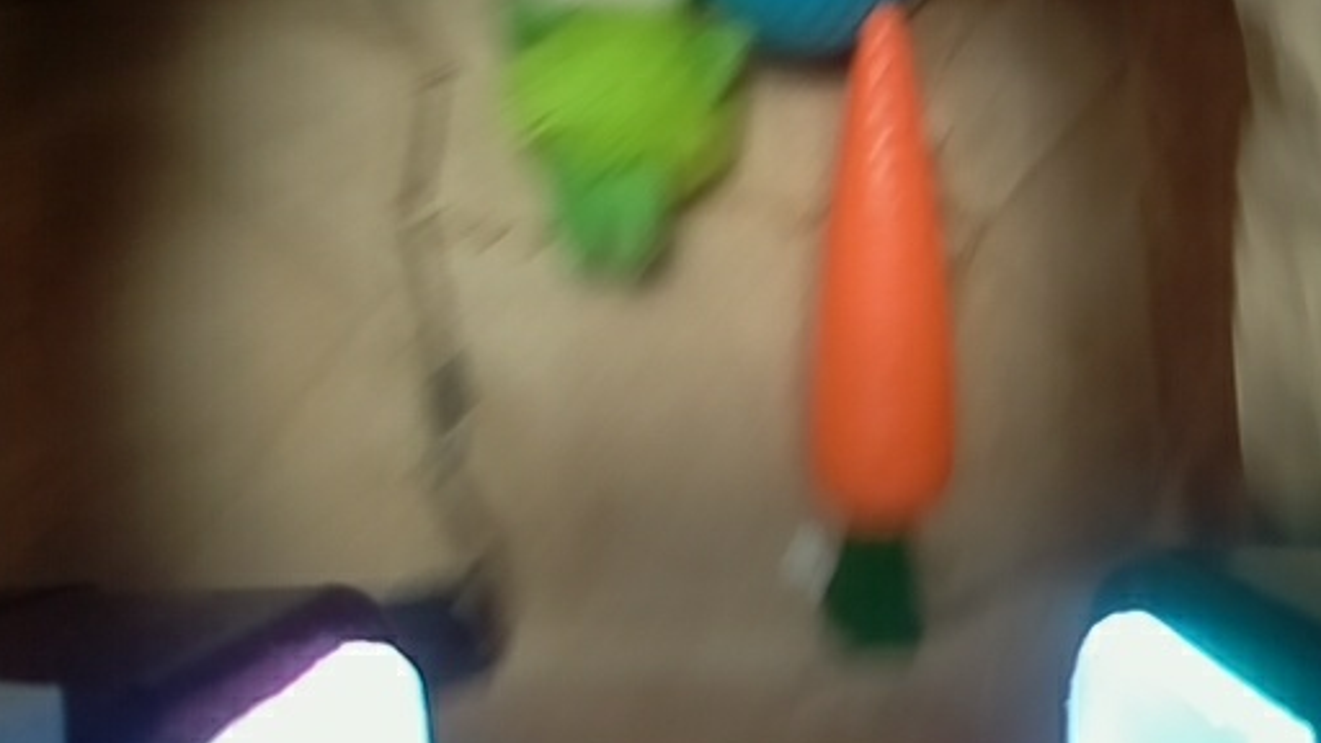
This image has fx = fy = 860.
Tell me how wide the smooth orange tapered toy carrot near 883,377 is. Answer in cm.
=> I'd estimate 2.6 centimeters.
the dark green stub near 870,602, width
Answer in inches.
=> About 0.8 inches.
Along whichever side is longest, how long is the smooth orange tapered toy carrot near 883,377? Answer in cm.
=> Roughly 13.2 centimeters at its longest.
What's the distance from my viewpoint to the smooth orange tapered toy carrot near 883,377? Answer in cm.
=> Approximately 16.6 centimeters.
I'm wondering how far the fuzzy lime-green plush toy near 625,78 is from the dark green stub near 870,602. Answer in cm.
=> 12.0 centimeters or so.
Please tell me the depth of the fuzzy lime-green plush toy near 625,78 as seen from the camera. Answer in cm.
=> 15.7 centimeters, roughly.
